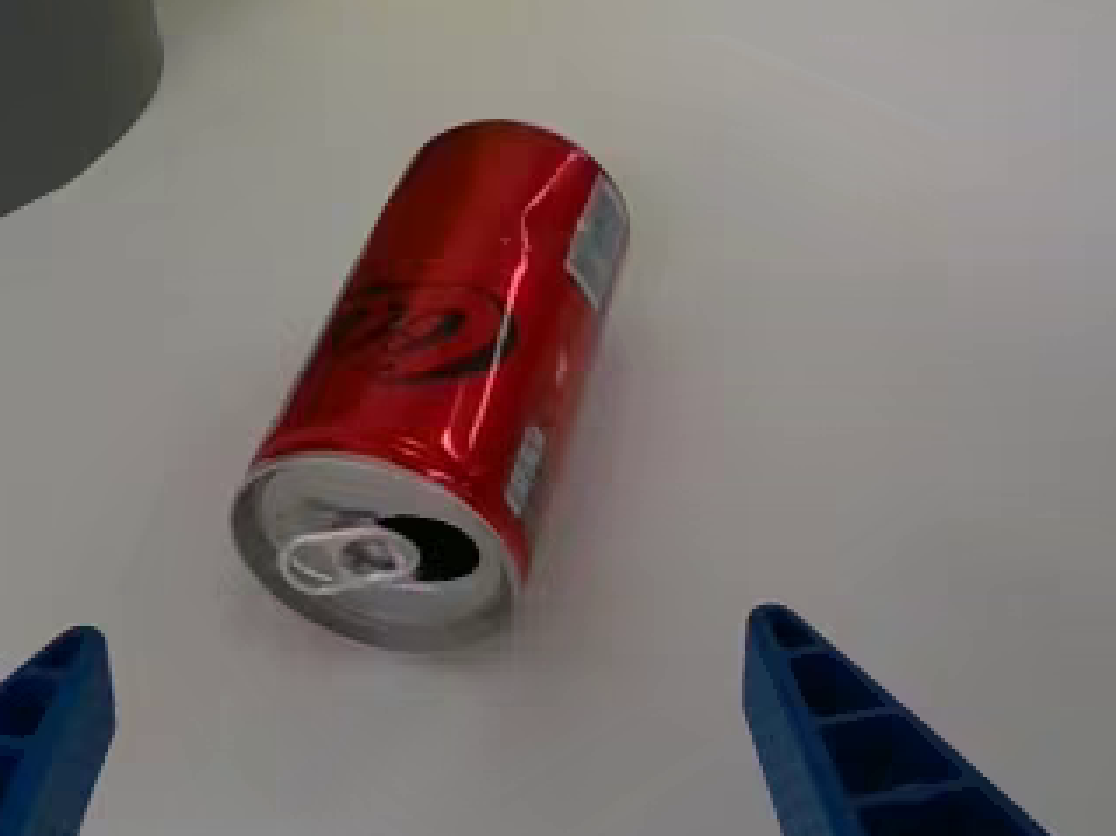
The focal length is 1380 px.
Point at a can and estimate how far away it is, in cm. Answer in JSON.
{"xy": [418, 463], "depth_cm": 22.3}
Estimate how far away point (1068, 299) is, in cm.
29.9
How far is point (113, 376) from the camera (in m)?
0.327
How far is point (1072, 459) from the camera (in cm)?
26.5
